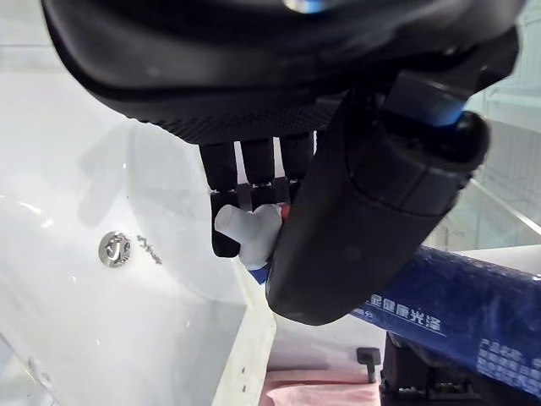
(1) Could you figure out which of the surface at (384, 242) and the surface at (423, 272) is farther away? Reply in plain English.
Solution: The surface at (423, 272).
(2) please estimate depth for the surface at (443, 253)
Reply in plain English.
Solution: The depth is 97 mm.
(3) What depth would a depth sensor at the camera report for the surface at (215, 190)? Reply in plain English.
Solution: It's about 139 mm away.
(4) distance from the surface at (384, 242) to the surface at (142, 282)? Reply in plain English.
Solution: Around 436 mm, point to point.
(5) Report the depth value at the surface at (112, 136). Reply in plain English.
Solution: About 321 mm from the camera.
